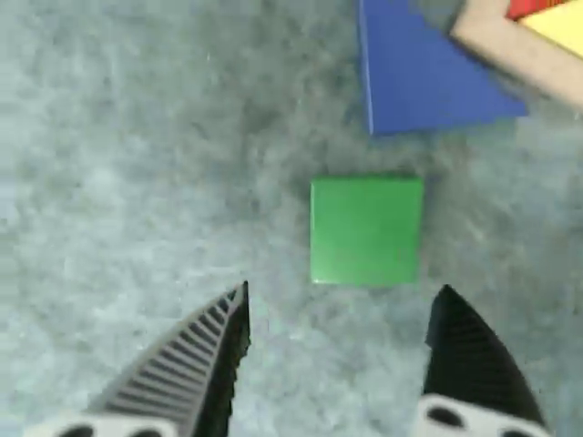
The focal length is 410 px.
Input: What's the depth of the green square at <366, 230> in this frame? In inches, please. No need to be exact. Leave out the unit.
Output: 5
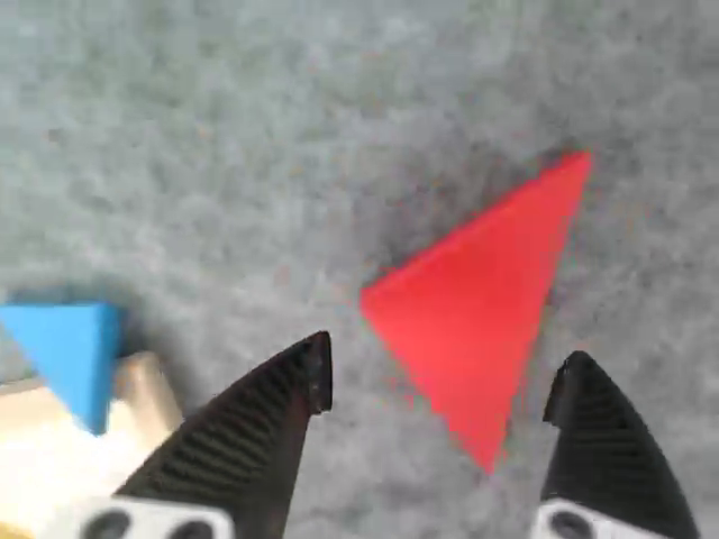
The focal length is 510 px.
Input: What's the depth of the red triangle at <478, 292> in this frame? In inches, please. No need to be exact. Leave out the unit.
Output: 5
